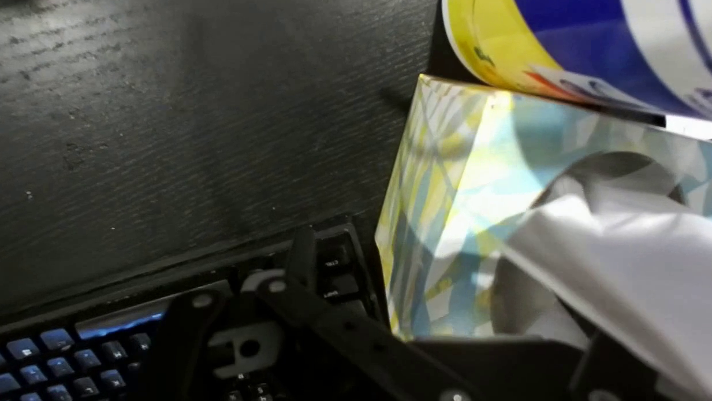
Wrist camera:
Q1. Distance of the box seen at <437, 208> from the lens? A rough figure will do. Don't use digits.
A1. One hundred sixty-five millimetres

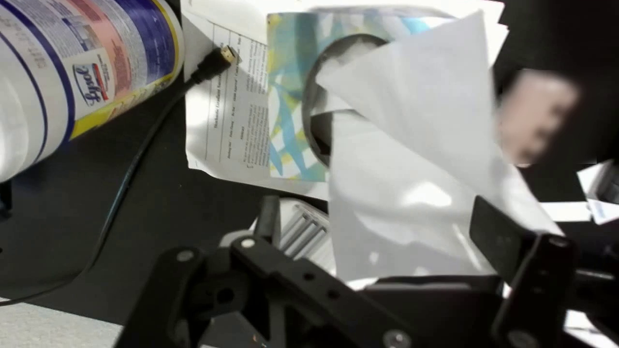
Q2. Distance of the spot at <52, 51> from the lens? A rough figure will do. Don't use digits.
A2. Two hundred millimetres

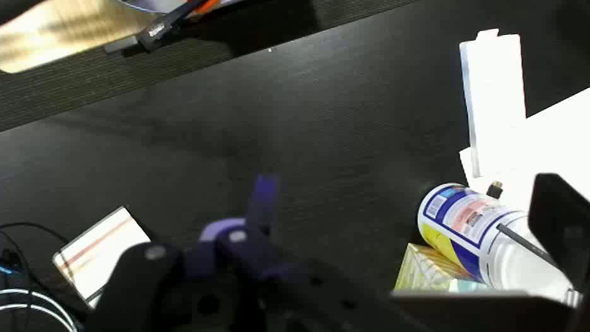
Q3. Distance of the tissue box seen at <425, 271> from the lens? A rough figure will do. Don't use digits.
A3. Six hundred seventy-six millimetres

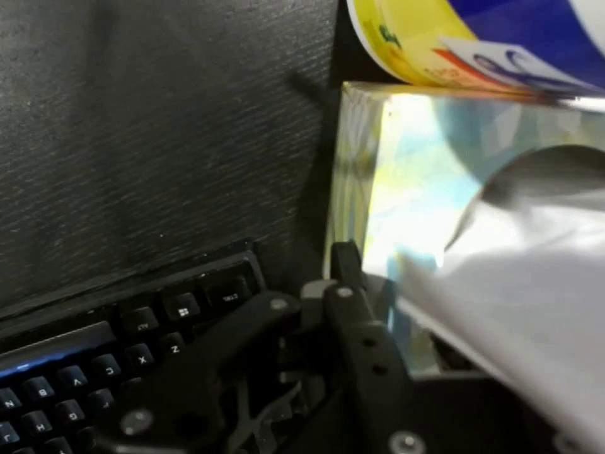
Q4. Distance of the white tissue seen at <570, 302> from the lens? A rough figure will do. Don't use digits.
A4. One hundred seventeen millimetres

